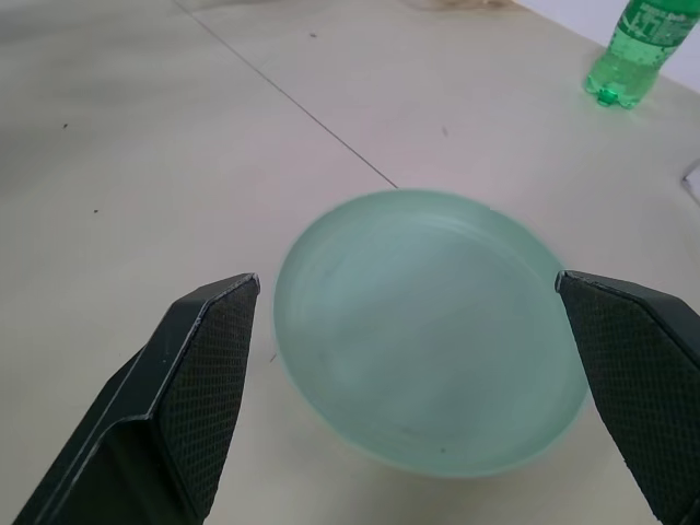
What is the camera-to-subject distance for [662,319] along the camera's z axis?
0.229 feet

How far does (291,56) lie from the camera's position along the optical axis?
48.5 cm

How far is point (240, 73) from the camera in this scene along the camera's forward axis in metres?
0.452

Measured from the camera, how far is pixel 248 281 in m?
0.095

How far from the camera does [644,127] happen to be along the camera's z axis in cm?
48.5

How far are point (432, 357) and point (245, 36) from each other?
434 millimetres

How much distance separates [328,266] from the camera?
11.74 inches

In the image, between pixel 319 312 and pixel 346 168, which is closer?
pixel 319 312

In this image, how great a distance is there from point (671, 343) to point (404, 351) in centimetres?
20.6

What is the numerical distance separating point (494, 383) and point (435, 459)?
6.5 cm

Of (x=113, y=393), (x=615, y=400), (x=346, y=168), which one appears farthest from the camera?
(x=346, y=168)

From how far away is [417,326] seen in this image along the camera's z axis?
0.920 ft

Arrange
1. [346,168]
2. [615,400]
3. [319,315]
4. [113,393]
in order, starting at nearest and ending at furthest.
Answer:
[113,393] < [615,400] < [319,315] < [346,168]

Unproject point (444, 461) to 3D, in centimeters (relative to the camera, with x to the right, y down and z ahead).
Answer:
(5.2, 10.2, 22.0)

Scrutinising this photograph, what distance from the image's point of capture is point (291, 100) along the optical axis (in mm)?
432

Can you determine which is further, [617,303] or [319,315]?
[319,315]

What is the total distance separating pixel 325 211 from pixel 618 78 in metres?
0.376

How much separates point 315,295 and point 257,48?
34.5 centimetres

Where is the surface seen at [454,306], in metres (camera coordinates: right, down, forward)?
(0.075, 0.030, 0.294)

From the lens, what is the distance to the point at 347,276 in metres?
0.297

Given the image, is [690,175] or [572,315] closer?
[572,315]

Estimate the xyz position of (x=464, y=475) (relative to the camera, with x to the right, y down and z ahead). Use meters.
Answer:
(0.060, 0.107, 0.214)
